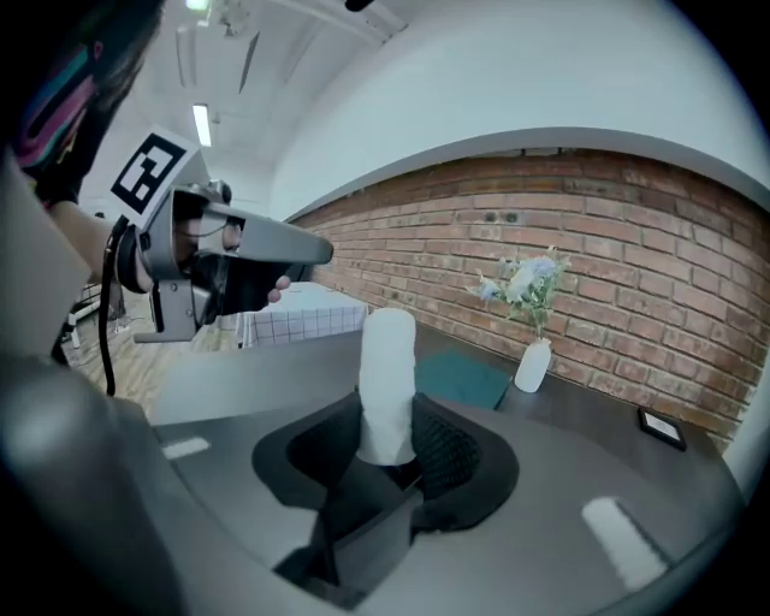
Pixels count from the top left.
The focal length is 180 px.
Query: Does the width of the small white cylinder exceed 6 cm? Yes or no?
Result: no
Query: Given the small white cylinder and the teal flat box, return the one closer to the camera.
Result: the small white cylinder
